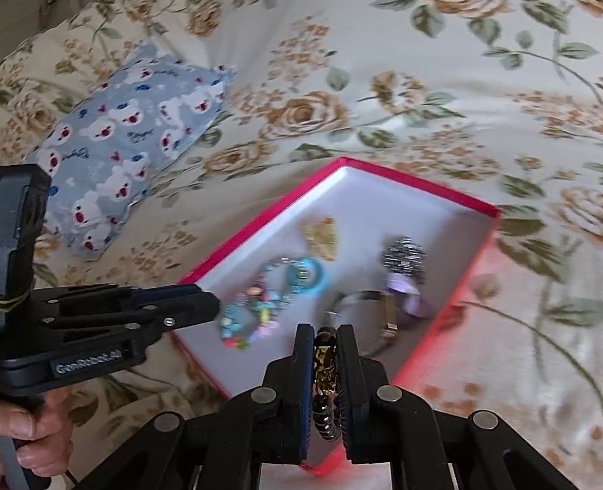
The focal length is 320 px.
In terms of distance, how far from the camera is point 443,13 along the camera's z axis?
1.292ft

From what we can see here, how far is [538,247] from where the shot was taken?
0.250 meters

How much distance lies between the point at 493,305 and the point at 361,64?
0.477m

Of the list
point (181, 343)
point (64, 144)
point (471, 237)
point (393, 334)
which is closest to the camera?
point (393, 334)

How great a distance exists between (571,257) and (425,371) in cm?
19.2

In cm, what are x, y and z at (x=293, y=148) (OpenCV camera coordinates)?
(-1.5, -17.0, 54.1)

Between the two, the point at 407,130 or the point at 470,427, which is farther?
the point at 407,130

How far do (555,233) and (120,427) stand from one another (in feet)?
1.529

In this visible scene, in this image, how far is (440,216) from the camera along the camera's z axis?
31.5 cm

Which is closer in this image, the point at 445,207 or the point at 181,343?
the point at 181,343

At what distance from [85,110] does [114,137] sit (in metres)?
0.117

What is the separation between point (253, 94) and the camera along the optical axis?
2.089 feet

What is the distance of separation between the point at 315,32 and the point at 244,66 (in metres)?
0.210

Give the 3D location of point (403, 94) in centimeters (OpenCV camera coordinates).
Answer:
(17.6, -26.7, 49.1)

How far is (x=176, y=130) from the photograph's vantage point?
635mm

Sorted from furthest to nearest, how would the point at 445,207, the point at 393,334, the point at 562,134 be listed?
1. the point at 562,134
2. the point at 445,207
3. the point at 393,334

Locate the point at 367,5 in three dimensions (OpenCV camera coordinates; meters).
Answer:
(0.111, -0.439, 0.446)

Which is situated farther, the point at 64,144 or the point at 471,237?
the point at 64,144

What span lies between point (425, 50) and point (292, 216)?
1.262 feet

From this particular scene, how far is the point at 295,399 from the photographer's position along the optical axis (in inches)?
3.05

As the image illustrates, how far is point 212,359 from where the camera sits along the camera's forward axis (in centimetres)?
25.6

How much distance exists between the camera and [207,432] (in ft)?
0.226

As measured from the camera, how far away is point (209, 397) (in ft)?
0.817
